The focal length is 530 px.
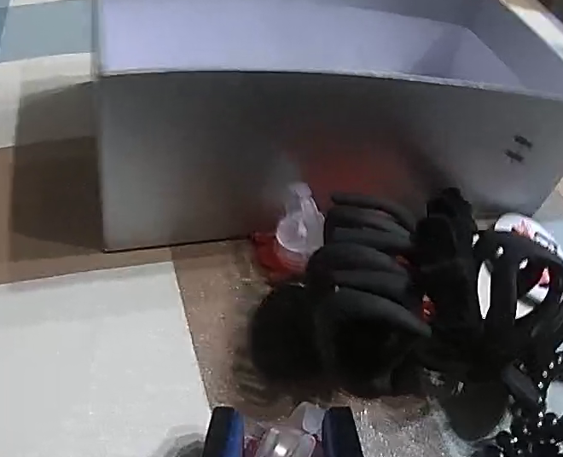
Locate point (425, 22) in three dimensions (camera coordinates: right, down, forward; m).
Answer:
(0.069, -0.101, 0.235)

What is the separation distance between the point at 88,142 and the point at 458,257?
0.447 ft

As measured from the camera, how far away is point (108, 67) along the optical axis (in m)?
0.112

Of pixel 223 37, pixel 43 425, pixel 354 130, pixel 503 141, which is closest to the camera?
pixel 43 425

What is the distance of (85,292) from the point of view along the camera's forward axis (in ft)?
0.476

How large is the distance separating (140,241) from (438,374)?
0.101 metres

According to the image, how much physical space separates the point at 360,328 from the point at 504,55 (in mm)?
172

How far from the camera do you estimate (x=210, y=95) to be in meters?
0.125

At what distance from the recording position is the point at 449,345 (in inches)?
5.22

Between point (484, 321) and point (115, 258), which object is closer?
point (484, 321)

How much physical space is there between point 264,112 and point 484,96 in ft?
0.228

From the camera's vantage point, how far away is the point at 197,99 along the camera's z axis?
4.91 inches

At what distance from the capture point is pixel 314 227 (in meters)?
0.157

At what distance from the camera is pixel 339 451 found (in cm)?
9.6

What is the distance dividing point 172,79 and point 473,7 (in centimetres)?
18.2

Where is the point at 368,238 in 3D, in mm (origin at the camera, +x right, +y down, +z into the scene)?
(21, 2, 124)

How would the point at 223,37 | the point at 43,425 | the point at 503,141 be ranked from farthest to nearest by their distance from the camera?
the point at 223,37 > the point at 503,141 > the point at 43,425

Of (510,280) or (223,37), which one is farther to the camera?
(223,37)

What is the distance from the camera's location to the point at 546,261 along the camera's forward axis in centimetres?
12.2

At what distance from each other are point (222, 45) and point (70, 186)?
92mm

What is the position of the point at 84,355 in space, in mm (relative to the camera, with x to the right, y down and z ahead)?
(-54, 33, 132)

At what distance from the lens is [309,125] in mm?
142
